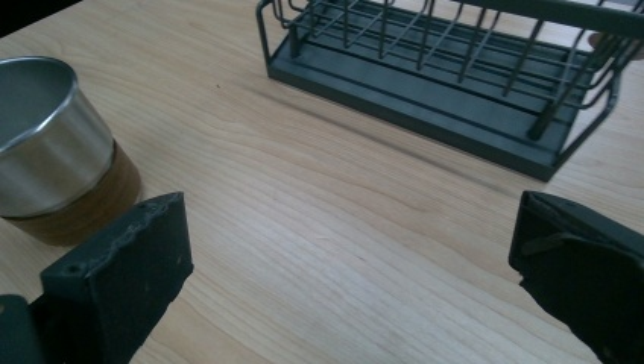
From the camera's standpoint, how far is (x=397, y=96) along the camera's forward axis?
24.3 centimetres

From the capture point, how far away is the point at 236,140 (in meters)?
0.247

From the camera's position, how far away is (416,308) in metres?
0.169

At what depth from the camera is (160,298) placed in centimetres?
7.4

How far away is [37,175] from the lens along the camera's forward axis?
0.149 meters

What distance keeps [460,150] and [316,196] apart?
10.6 centimetres

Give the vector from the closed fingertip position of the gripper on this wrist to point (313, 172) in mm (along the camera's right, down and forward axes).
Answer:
(-14, -13, 113)

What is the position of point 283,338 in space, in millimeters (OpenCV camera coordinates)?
(-19, 78, 163)

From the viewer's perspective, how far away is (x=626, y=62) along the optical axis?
177 millimetres

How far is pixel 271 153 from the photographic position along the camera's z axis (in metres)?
0.237

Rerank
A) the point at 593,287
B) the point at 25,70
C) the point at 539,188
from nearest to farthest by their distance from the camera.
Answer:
1. the point at 593,287
2. the point at 25,70
3. the point at 539,188

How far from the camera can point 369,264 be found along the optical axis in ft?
0.604

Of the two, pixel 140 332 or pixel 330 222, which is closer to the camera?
pixel 140 332

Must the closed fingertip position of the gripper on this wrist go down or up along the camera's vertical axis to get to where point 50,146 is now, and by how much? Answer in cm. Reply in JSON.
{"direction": "up", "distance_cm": 2.2}

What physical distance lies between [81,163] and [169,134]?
0.311 ft

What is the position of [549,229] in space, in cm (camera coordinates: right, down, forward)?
(5.2, 1.1, 7.4)

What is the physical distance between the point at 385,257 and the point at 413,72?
0.141 meters

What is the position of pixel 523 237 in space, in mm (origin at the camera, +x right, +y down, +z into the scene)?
(51, 14, 82)

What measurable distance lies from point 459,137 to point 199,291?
190 mm

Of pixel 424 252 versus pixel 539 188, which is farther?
pixel 539 188

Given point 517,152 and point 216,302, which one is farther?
point 517,152

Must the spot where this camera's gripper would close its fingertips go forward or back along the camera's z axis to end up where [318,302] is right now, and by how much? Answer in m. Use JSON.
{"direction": "forward", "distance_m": 0.061}

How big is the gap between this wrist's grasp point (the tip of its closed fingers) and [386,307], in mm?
85

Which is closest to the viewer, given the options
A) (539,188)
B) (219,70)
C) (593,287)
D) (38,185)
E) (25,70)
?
(593,287)

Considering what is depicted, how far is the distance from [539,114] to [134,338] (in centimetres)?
24.4

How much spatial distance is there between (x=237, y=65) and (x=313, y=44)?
0.076 meters

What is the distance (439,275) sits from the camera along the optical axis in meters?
0.178
